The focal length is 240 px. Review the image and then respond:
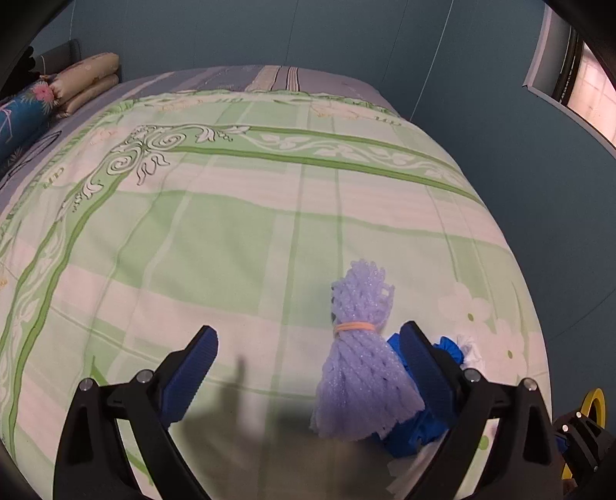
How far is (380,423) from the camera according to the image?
95 mm

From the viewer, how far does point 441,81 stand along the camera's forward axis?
862 mm

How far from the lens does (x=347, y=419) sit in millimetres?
99

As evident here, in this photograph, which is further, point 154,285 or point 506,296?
point 506,296

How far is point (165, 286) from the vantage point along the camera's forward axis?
16.4 cm

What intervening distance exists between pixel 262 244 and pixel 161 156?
0.731 ft

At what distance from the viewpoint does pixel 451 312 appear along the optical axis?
7.24 inches

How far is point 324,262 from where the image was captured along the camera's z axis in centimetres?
20.2

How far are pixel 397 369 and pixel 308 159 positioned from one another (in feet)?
0.883

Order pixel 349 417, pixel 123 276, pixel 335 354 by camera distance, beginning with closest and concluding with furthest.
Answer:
pixel 349 417
pixel 335 354
pixel 123 276

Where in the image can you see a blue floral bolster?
[23,115]

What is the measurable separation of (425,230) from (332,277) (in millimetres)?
128

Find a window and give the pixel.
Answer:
[589,96]

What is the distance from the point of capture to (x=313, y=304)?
178 millimetres

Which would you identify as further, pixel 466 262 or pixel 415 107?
pixel 415 107

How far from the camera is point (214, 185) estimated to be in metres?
0.238

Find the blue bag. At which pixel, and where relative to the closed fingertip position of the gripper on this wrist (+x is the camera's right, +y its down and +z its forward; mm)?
(408, 435), offset (58, 65, -31)

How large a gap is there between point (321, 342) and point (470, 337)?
0.135 meters

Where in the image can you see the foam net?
[358,346]

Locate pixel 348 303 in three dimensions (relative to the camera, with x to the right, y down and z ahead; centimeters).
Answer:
(2.5, 2.6, 14.7)

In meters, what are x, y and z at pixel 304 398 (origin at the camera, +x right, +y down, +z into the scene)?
(-0.002, 0.088, 0.134)
